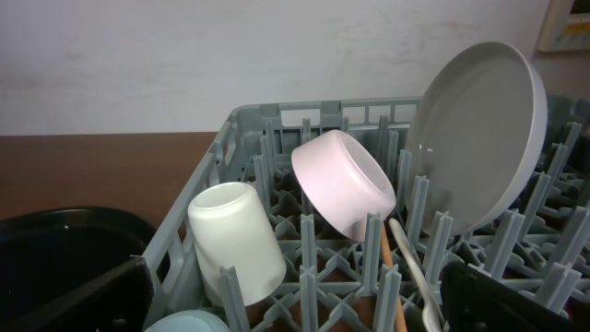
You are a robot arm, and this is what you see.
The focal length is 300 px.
Can you tell how far point column 96, row 174 is from the camera (centimetres)?
~51.5 centimetres
Can you tell how far point column 540, row 168 is from the camera (centimetres)?
~39.9 centimetres
Can you tell how far point column 221, row 213 is from the camera (centimetres)?
~22.1 centimetres
Can you tell how far point column 320, row 157 is from the camera (centimetres)?
~26.9 centimetres
Can you tell how far point column 117, row 89 is from the camera (centimetres)?
~62.4 centimetres
Can you tell how far point column 325, row 29 is from the camera (centimetres)?
~52.8 centimetres
Please determine how far apart point column 221, row 213 and point column 466, row 182 are. [centimetres]
~22.8 centimetres
